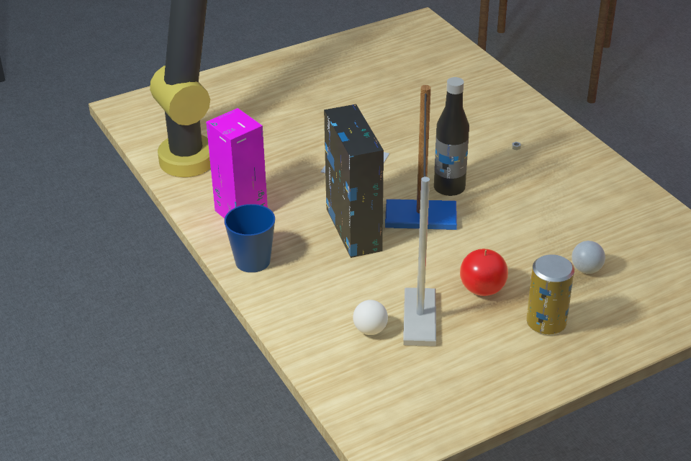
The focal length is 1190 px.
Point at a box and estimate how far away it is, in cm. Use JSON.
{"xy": [354, 180], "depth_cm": 199.7}
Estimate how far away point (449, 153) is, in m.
2.181
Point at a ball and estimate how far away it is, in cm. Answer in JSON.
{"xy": [588, 257], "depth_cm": 202.4}
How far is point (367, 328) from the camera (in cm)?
191.6
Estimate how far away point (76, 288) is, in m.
3.258
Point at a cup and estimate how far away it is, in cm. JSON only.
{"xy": [250, 236], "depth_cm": 200.5}
